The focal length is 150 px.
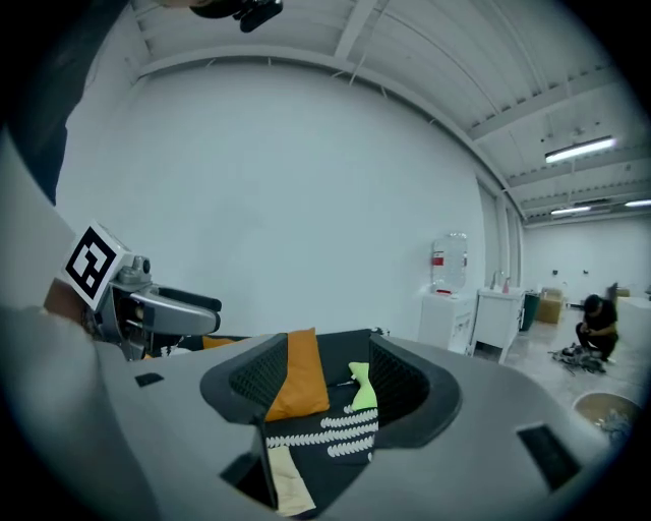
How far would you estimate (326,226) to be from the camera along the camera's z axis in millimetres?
836

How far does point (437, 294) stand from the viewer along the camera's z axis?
0.955 meters

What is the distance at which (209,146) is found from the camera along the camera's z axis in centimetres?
63.5

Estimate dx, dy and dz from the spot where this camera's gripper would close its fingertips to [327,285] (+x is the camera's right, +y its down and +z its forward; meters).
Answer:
(0.012, 0.086, 0.722)

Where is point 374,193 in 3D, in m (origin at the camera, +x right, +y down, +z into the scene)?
(0.322, -0.439, 0.942)

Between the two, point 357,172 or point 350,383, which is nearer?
point 350,383

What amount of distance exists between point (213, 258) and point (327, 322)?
2.245 ft

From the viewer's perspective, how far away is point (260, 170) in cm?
73.2

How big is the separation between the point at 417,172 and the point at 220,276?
5.257 feet

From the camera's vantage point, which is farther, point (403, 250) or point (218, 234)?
point (403, 250)

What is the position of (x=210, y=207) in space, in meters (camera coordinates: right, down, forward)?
(-0.595, -0.272, 0.652)

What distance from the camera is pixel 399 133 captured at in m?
1.062

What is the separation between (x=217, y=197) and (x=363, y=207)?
836 mm

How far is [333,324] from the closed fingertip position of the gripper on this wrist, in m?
0.791

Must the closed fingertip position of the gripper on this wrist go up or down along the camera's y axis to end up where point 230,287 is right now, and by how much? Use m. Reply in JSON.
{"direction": "down", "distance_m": 0.082}

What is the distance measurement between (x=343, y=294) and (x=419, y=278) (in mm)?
632

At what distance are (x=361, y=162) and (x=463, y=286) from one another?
1134mm

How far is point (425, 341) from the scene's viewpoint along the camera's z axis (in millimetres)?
969

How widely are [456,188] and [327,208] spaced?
5.129 ft

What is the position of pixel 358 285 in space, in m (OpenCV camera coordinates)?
(0.191, 0.150, 0.886)

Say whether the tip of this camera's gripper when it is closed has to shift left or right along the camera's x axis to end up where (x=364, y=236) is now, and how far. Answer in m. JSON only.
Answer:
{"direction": "right", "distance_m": 0.241}

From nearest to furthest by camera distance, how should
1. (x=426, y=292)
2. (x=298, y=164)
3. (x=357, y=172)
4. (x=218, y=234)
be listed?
(x=218, y=234) < (x=298, y=164) < (x=357, y=172) < (x=426, y=292)

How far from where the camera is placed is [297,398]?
19.26 inches

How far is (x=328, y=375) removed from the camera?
69.1cm

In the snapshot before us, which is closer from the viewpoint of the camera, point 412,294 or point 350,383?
point 350,383

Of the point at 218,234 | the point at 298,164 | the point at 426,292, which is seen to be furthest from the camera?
the point at 426,292

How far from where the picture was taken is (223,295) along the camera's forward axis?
2.183 ft
